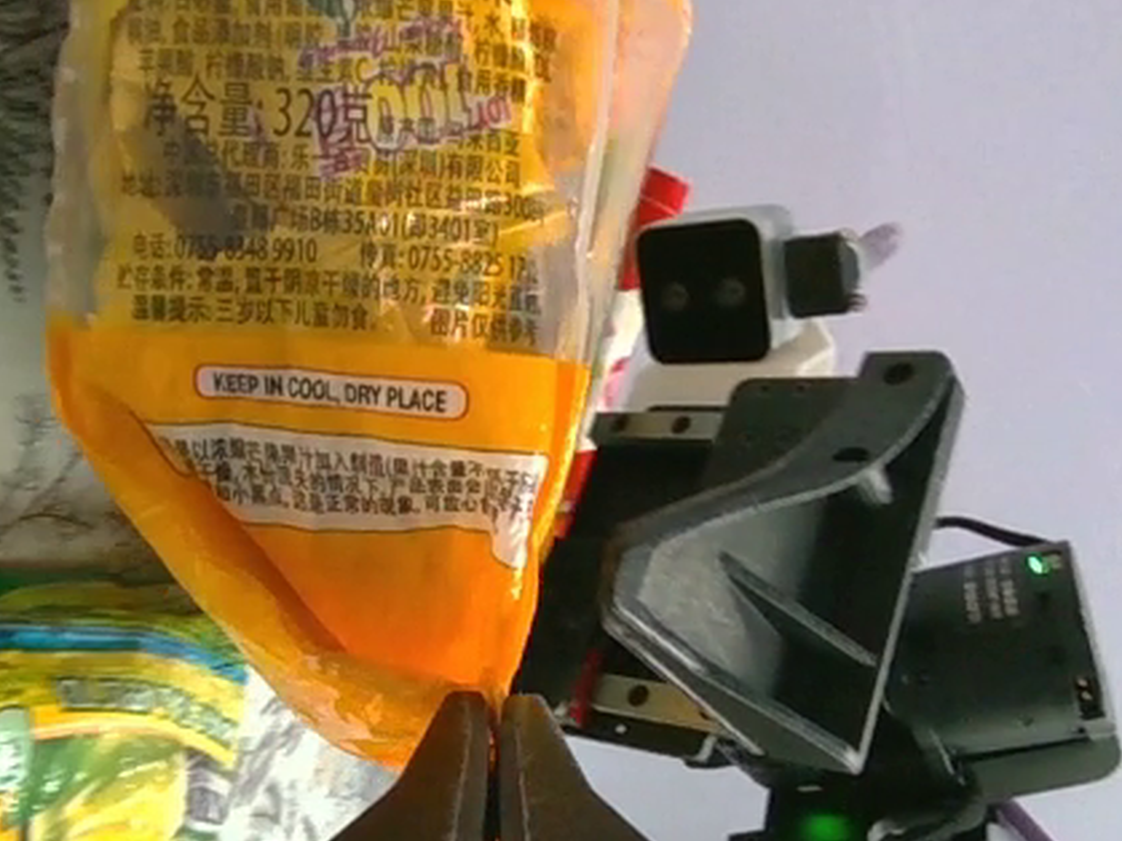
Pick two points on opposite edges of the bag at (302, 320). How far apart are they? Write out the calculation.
Actual size ~ 6.4 cm
Opposite edges: (49, 304), (602, 339)
Size in pixels = sqrt((602 - 49)**2 + (339 - 304)**2) = 554 px
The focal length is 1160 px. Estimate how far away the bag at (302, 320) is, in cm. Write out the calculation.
Distance = focal length * actual size / size in pixels = 1160 * 6.4 / 554 = 13.4 cm
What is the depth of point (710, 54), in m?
0.639
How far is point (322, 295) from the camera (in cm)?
12.6
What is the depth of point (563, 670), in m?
0.291
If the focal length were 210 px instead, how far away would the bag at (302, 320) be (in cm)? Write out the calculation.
Distance = focal length * actual size / size in pixels = 210 * 6.4 / 554 = 2.4 cm
